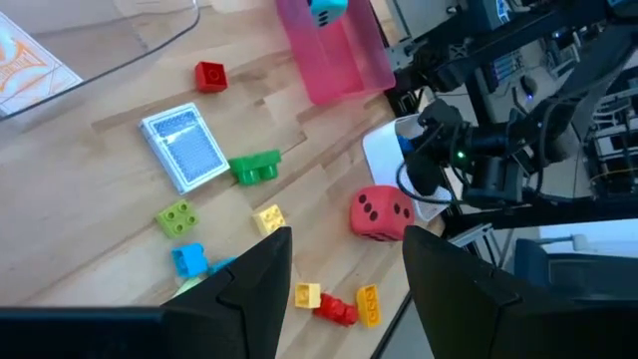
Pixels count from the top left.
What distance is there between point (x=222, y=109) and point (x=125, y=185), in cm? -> 15.9 centimeters
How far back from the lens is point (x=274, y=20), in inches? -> 20.9 inches
